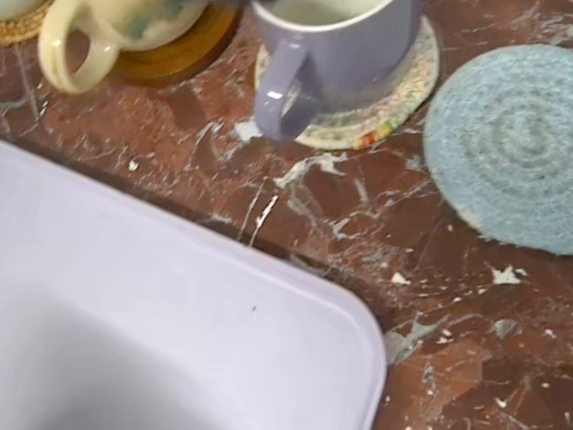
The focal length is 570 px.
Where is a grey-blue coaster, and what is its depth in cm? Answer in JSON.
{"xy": [539, 129], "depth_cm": 29.1}
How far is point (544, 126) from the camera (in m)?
0.291
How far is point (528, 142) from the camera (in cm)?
29.0
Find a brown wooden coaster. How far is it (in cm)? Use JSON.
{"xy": [160, 66], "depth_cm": 36.5}
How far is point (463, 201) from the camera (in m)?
0.289
